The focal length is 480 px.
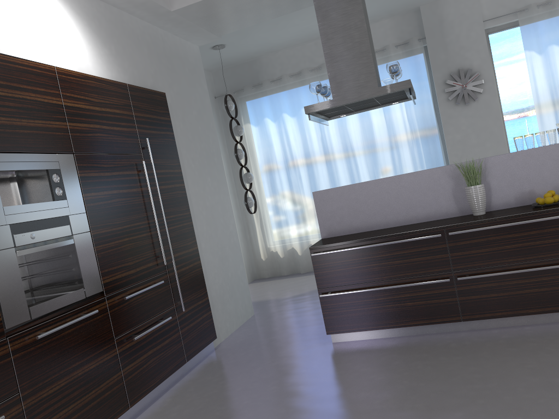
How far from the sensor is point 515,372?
295cm

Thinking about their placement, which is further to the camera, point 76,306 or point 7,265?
point 76,306

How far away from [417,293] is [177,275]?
2023mm

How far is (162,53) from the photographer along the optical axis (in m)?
4.79

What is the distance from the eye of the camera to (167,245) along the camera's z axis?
4149 millimetres

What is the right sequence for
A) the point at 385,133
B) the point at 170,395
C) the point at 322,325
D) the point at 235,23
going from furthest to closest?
the point at 385,133 > the point at 235,23 > the point at 322,325 > the point at 170,395

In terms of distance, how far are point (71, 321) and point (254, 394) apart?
1338 millimetres

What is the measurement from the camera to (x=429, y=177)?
4186 millimetres

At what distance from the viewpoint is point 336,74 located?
4.41 metres

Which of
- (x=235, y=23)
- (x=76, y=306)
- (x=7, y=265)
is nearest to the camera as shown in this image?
(x=7, y=265)

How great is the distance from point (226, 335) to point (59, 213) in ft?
8.09

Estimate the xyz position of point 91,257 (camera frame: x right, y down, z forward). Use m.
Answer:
(-1.27, 0.32, 3.26)

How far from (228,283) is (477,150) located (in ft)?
13.0

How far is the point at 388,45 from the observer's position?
22.8 feet

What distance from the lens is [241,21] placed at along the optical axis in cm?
510

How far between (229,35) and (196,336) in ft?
13.0

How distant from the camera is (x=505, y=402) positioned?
2.63 m

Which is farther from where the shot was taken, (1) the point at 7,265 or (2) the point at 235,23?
(2) the point at 235,23

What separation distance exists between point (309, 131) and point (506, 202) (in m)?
3.94

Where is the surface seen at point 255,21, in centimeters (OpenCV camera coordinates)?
(-25, -201, 517)

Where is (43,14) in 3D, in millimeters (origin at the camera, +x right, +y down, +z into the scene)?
(-1624, -1345, 3337)

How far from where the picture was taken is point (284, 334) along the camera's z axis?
185 inches

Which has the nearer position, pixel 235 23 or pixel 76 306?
pixel 76 306
